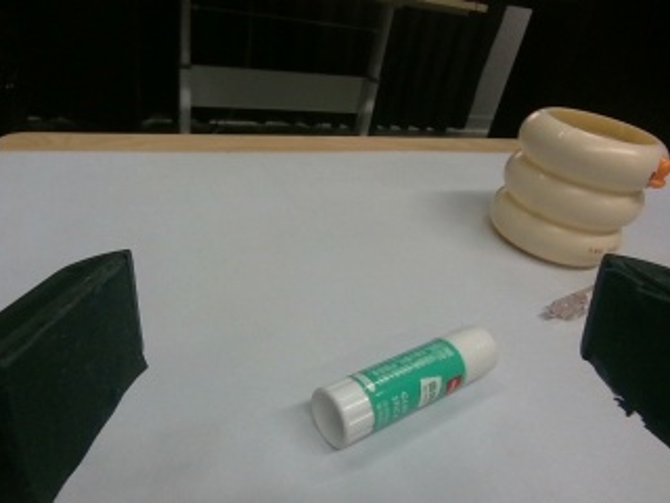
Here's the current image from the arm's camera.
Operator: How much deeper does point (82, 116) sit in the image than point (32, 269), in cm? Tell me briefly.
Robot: Looks like 146.8 cm.
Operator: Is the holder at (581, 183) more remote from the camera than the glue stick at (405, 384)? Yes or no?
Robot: yes
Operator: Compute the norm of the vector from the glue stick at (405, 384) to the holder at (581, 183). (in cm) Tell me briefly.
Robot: approx 21.8 cm
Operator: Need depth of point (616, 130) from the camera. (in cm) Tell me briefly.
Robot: 37.0 cm or so.
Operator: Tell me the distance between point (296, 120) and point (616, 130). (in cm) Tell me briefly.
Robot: Straight line: 204.4 cm.
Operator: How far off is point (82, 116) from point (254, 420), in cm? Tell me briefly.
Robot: Close to 188.5 cm.
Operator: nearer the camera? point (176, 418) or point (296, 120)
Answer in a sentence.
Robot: Point (176, 418) is nearer.
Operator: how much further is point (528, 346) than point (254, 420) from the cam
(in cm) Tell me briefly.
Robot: Around 7.7 cm deeper.
